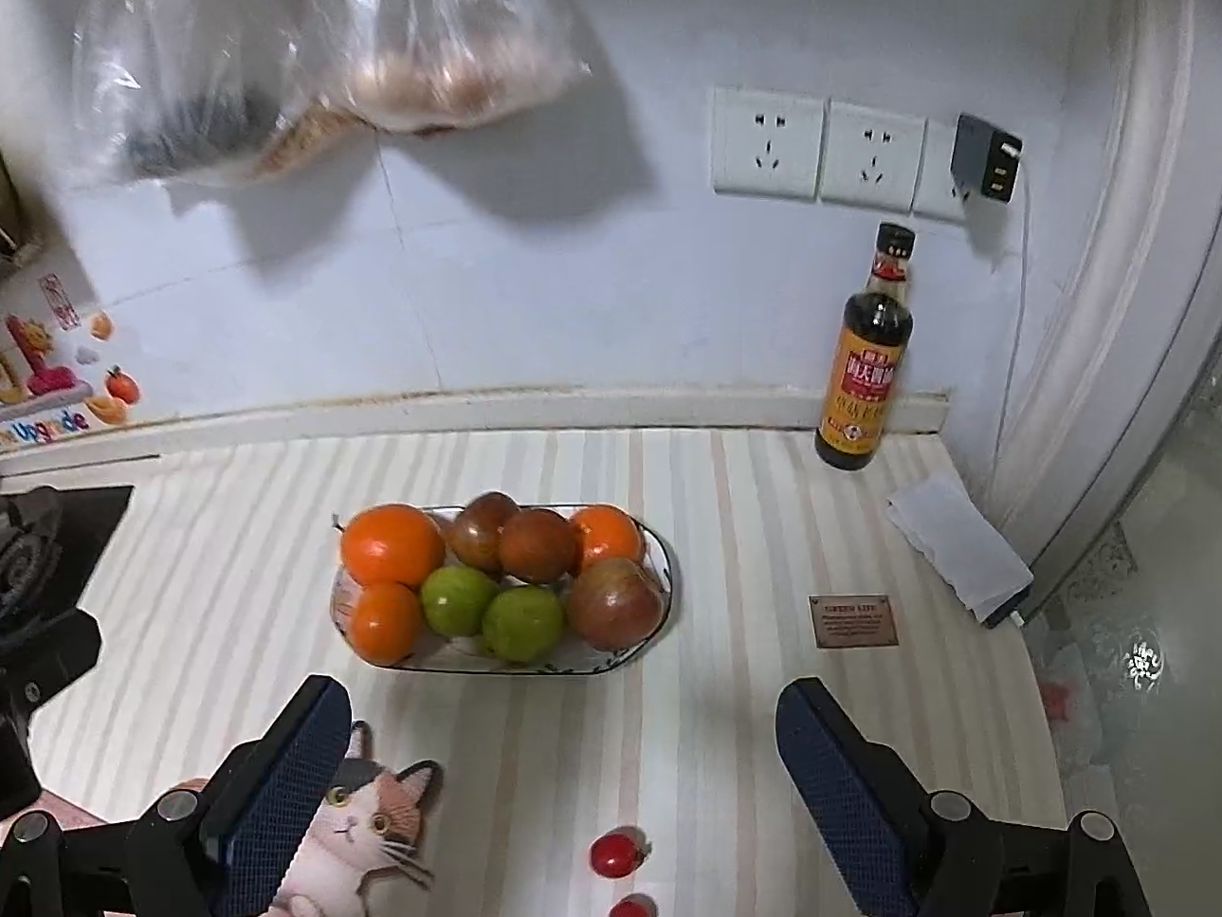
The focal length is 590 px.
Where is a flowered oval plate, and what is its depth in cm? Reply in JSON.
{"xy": [651, 633], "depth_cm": 41.5}
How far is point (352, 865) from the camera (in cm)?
34.4
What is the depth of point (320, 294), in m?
0.50
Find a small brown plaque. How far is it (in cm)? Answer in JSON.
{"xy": [855, 621], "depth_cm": 43.1}
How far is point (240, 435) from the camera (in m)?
0.63
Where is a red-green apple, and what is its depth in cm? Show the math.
Position in the image: (615, 605)
Edge pixels: (581, 638), (649, 570)
Span in the image = √((649 − 581)² + (638 − 570)²) = 96 px
True span ≈ 6.6 cm
Depth = focal length × true span / span in the image = 590 × 6.6 / 96 = 40.6 cm
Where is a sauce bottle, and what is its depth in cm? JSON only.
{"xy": [865, 354], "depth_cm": 43.3}
